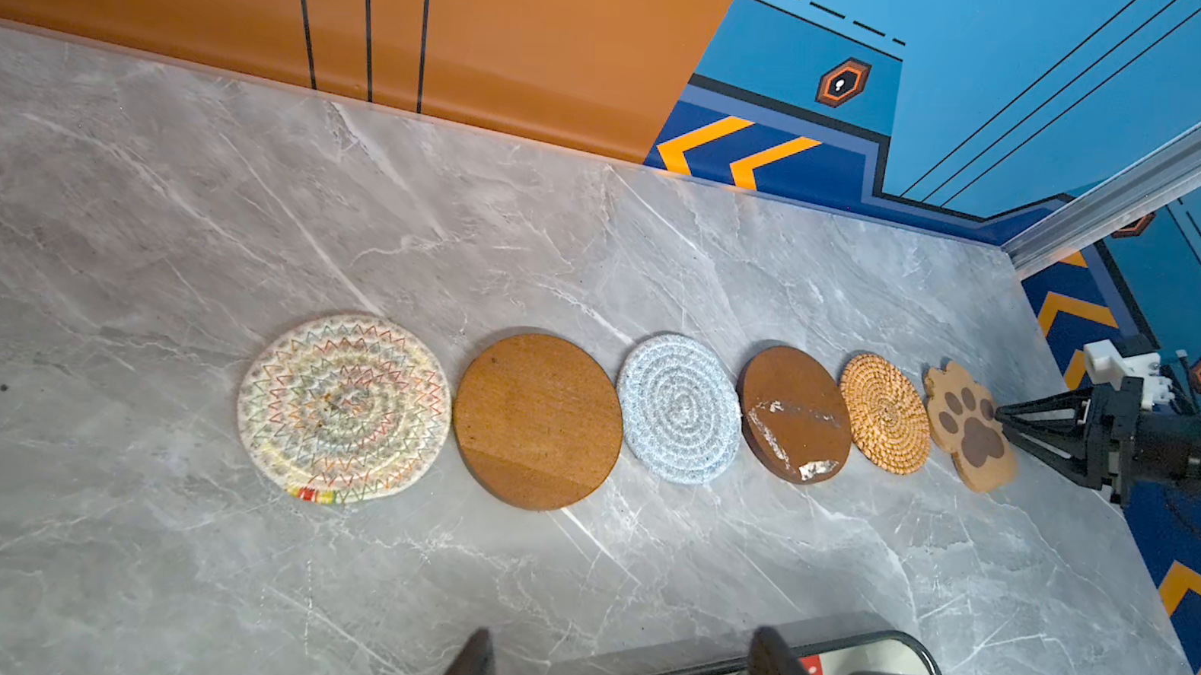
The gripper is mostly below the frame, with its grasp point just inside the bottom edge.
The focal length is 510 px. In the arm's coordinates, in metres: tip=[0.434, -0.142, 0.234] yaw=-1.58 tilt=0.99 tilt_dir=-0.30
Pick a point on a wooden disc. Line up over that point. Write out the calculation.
Wooden disc: pixel (539, 418)
Going straight down, the gripper lands at: (455, 651)
Error right in the image ~ 0.033 m
Error up in the image ~ 0.122 m
Image right, in the arm's axes = (cos(yaw), sin(yaw)) = (cos(-1.58), sin(-1.58)) = (-0.009, -1.000)
Image up, in the arm's axes = (-sin(yaw), cos(yaw)) = (1.000, -0.009)
Move = error right * image right + error up * image up = 0.033 * (-0.009, -1.000) + 0.122 * (1.000, -0.009) = (0.122, -0.034) m
New position = tip + move = (0.434, -0.142) + (0.122, -0.034) = (0.556, -0.176) m
Distance to move = sqrt(0.122**2 + (-0.034)**2) = 0.127 m
Lined up before moving (within 0.02 m)? 0.127 >= 0.02, so no
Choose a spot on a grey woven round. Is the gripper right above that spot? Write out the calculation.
Grey woven round: pixel (676, 393)
Going straight down, the gripper lands at: (455, 651)
Error right in the image ~ 0.136 m
Error up in the image ~ 0.158 m
Image right, in the arm's axes = (cos(yaw), sin(yaw)) = (cos(-1.58), sin(-1.58)) = (-0.009, -1.000)
Image up, in the arm's axes = (-sin(yaw), cos(yaw)) = (1.000, -0.009)
Move = error right * image right + error up * image up = 0.136 * (-0.009, -1.000) + 0.158 * (1.000, -0.009) = (0.157, -0.137) m
New position = tip + move = (0.434, -0.142) + (0.157, -0.137) = (0.591, -0.279) m
Distance to move = sqrt(0.157**2 + (-0.137)**2) = 0.208 m
Lined up (within 0.02 m)? 0.208 >= 0.02, so no
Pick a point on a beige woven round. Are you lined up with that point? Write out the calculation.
Beige woven round: pixel (884, 405)
Going straight down, the gripper lands at: (455, 651)
Error right in the image ~ 0.353 m
Error up in the image ~ 0.182 m
Image right, in the arm's axes = (cos(yaw), sin(yaw)) = (cos(-1.58), sin(-1.58)) = (-0.009, -1.000)
Image up, in the arm's axes = (-sin(yaw), cos(yaw)) = (1.000, -0.009)
Move = error right * image right + error up * image up = 0.353 * (-0.009, -1.000) + 0.182 * (1.000, -0.009) = (0.179, -0.355) m
New position = tip + move = (0.434, -0.142) + (0.179, -0.355) = (0.613, -0.497) m
Distance to move = sqrt(0.179**2 + (-0.355)**2) = 0.398 m
Lined up (within 0.02 m)? 0.398 >= 0.02, so no
